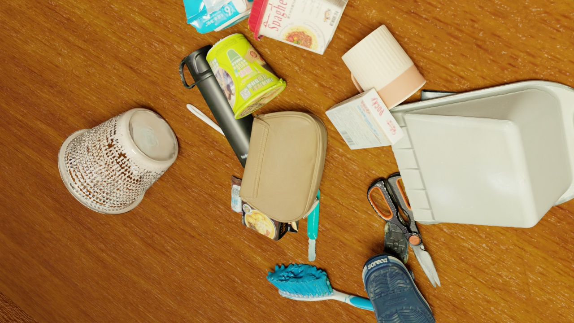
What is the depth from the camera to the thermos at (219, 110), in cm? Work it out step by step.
Opposite edges: (183, 58), (245, 162)
True size parallel to the image plane ≈ 24.3 cm
Apparent size = √((245 - 183)² + (162 - 58)²) = 121 px
Focal length ≈ 410 px
Distance = focal length · true size / apparent size = 410 · 24.3 / 121 = 82.3 cm
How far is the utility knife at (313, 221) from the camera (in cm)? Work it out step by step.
Opposite edges: (318, 191), (313, 261)
True size parallel to the image plane ≈ 15.3 cm
Apparent size = √((318 - 313)² + (261 - 191)²) = 70 px
Distance = focal length · true size / apparent size = 410 · 15.3 / 70 = 89.6 cm
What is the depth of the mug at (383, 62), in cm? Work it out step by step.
Opposite edges: (360, 41), (404, 100)
True size parallel to the image plane ≈ 11.5 cm
Apparent size = √((404 - 360)² + (100 - 41)²) = 74 px
Distance = focal length · true size / apparent size = 410 · 11.5 / 74 = 63.7 cm
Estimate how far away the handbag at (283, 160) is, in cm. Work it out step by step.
Opposite edges: (300, 111), (278, 221)
True size parallel to the image plane ≈ 21.0 cm
Apparent size = √((300 - 278)² + (221 - 111)²) = 112 px
Distance = focal length · true size / apparent size = 410 · 21.0 / 112 = 76.9 cm
